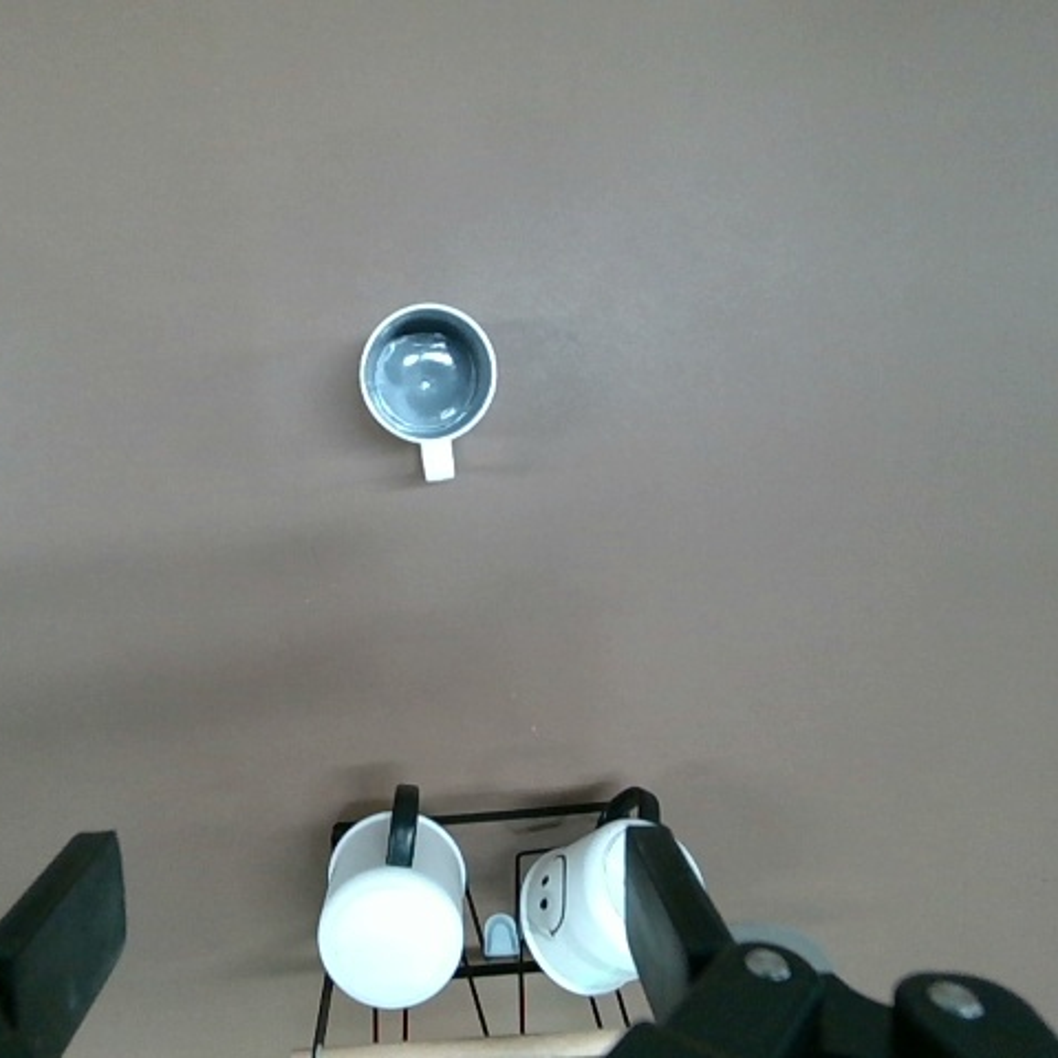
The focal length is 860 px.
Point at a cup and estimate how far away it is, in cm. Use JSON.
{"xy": [393, 920], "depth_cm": 50.0}
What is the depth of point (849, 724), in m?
0.646
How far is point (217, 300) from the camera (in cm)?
59.7
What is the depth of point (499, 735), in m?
0.645
